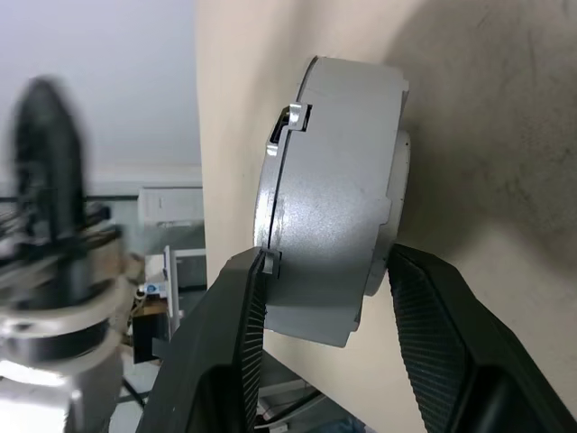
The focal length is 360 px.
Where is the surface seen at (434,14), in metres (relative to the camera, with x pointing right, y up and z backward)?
(0.050, 0.068, -0.118)

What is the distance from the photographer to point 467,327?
0.206 feet

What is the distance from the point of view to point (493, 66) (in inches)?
3.87

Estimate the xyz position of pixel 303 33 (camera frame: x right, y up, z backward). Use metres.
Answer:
(0.012, 0.108, -0.210)

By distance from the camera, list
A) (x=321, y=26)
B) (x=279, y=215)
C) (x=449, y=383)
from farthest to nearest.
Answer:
1. (x=321, y=26)
2. (x=279, y=215)
3. (x=449, y=383)

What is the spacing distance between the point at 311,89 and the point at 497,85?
0.052 m

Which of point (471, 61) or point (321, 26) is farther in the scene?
point (321, 26)

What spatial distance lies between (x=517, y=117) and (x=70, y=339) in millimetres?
212

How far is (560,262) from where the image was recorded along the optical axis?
85 mm

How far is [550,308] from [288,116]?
3.20 inches

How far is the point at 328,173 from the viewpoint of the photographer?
0.281 feet

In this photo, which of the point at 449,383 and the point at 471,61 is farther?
the point at 471,61

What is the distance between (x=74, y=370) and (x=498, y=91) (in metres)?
0.225

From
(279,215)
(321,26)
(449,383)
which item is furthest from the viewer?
(321,26)

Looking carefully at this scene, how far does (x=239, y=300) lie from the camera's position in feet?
0.226

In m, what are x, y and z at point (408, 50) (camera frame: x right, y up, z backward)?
(0.046, 0.061, -0.130)

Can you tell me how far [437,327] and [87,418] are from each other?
0.210 metres

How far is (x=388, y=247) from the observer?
87mm

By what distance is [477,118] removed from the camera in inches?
4.03

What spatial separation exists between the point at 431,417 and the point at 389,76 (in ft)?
0.260

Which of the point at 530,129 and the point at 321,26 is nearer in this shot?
the point at 530,129

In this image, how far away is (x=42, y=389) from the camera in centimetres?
18.2

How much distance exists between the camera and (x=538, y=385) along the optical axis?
0.188 ft
